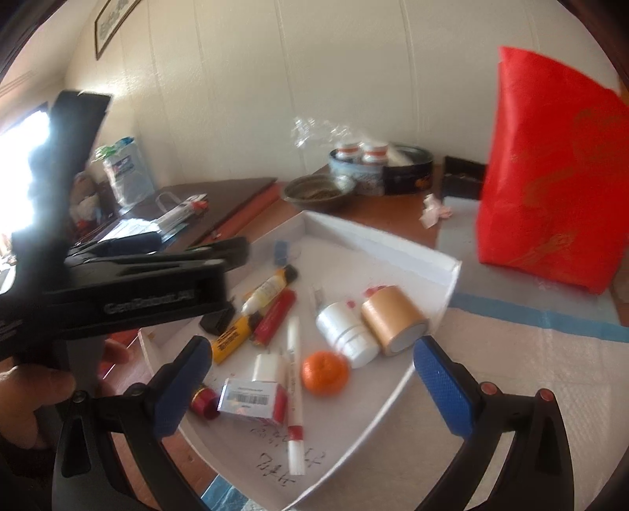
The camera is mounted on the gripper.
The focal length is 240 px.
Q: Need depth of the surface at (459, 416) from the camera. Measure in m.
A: 0.062 meters
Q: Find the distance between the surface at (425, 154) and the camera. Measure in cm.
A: 53.0 centimeters
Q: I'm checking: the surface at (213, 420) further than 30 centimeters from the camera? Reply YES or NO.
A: NO
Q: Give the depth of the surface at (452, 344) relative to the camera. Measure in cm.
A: 21.2 centimeters
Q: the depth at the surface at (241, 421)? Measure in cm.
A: 18.3 centimeters
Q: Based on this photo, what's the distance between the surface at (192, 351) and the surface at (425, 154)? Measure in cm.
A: 64.4 centimeters
